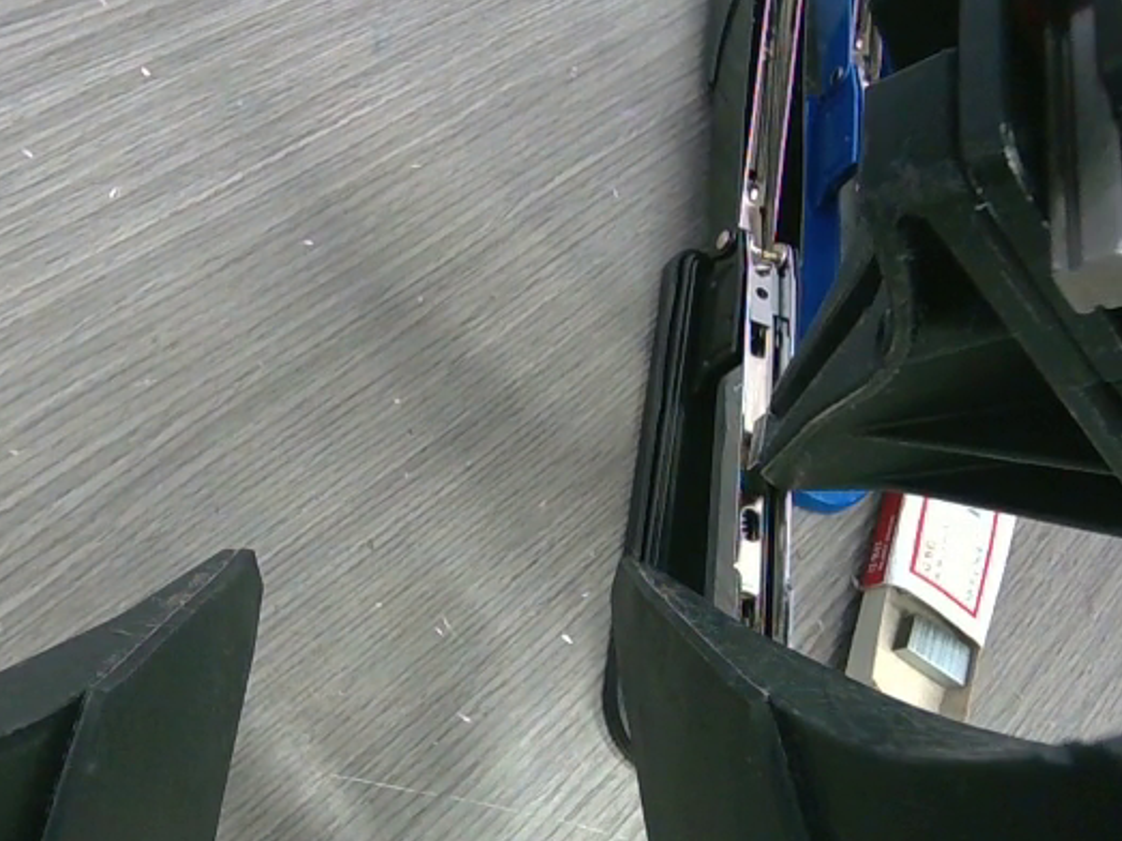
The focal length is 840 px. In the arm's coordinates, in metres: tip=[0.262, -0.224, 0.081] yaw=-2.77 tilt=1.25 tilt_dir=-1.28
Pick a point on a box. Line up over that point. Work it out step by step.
Box: at (938, 556)
Where the gripper would land: (373, 635)
Error right in the picture: about 0.161 m
Error up in the picture: about 0.027 m
Picture right, in the arm's axes = (cos(yaw), sin(yaw)) = (cos(-2.77), sin(-2.77)) = (-0.932, -0.363)
Picture up, in the arm's axes = (-sin(yaw), cos(yaw)) = (0.363, -0.932)
Move = error right * picture right + error up * picture up = 0.161 * (-0.932, -0.363) + 0.027 * (0.363, -0.932) = (-0.140, -0.084) m
Goal = tip + move = (0.262, -0.224) + (-0.140, -0.084) = (0.122, -0.308) m
Length of the move = sqrt((-0.140)^2 + (-0.084)^2) = 0.163 m
Lined up to begin with (within 0.02 m)? 0.163 >= 0.02, so no
